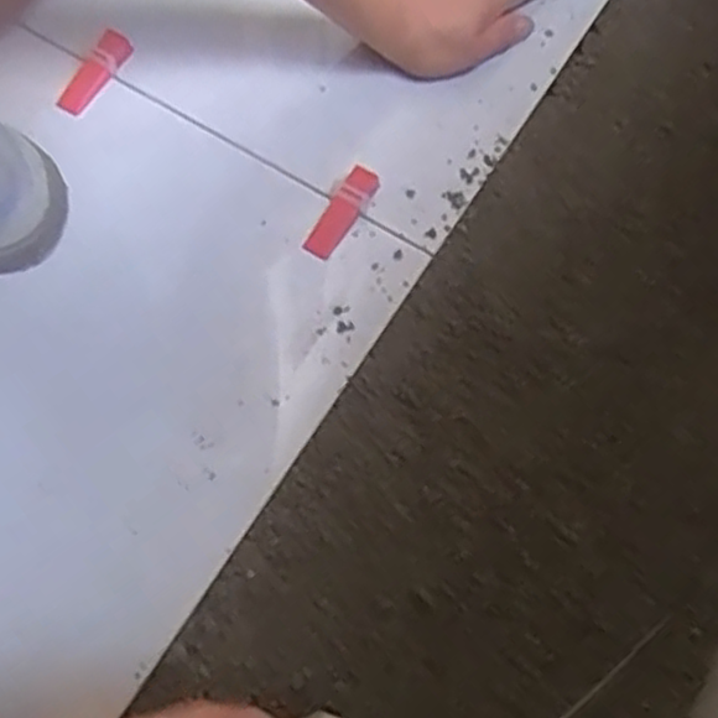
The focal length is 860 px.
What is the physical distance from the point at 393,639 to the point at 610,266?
0.30m

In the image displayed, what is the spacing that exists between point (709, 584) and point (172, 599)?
32.4cm

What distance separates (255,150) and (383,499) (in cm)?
27.3

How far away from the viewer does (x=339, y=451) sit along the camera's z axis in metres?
0.55

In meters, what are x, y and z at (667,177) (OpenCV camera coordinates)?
(0.233, -0.137, 0.657)

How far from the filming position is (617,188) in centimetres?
65.0

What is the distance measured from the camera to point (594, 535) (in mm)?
540

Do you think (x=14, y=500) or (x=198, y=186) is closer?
(x=14, y=500)

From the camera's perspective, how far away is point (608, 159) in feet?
2.16

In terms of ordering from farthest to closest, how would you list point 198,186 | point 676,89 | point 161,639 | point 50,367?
point 676,89 → point 198,186 → point 50,367 → point 161,639

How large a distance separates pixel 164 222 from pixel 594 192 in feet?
1.04

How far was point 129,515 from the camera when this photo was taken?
1.716 feet

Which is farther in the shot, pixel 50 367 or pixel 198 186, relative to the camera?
pixel 198 186

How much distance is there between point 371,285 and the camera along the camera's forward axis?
1.942ft

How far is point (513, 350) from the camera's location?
1.929ft

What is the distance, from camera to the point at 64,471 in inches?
20.91

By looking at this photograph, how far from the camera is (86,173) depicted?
2.035 feet

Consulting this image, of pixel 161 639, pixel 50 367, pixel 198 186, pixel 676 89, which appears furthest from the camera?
pixel 676 89

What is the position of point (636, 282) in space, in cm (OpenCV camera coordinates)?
(19.9, -5.5, 62.1)

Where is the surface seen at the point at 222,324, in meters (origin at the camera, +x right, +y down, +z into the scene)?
(-0.092, -0.023, 0.574)

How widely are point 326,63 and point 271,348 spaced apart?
0.767 ft

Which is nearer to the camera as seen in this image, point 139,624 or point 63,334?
point 139,624

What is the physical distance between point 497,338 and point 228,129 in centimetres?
25.2
